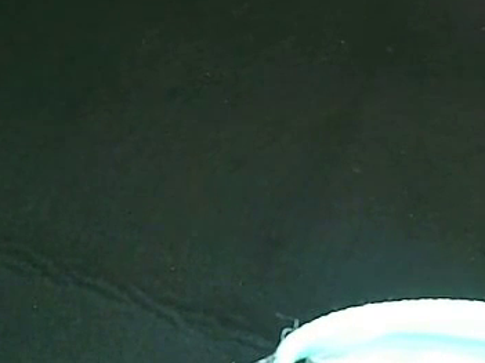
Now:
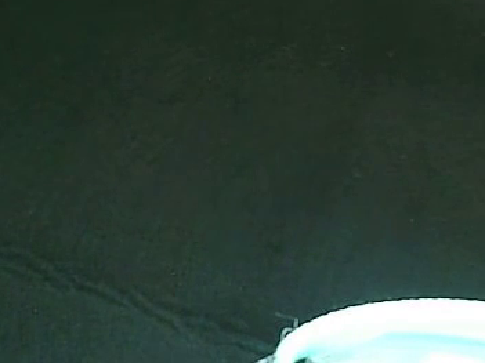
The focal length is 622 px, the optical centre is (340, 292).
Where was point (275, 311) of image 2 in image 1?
[275, 309]
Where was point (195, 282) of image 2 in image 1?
[194, 278]
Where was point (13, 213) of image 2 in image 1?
[12, 208]
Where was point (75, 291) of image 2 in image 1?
[74, 287]
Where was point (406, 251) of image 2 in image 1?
[406, 247]
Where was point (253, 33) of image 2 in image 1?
[252, 28]
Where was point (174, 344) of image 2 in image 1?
[174, 340]
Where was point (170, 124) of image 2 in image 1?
[169, 120]
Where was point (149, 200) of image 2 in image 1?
[148, 196]
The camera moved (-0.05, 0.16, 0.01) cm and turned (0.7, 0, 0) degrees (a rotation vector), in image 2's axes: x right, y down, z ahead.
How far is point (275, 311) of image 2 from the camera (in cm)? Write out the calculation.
In image 1: (275, 309)
Lens distortion: small
Without the rotation = (275, 309) rotated by (-0.7, 0, 0) degrees = (275, 317)
Shift in y = 317 - 311 = 6 px, too small to triangulate
Depth by eye ≈ 30.0 cm
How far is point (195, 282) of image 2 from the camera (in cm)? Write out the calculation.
In image 1: (194, 278)
Lens distortion: small
Without the rotation = (194, 278) rotated by (-0.7, 0, 0) degrees = (194, 286)
Shift in y = 286 - 282 = 4 px, too small to triangulate
Depth by eye ≈ 30.5 cm
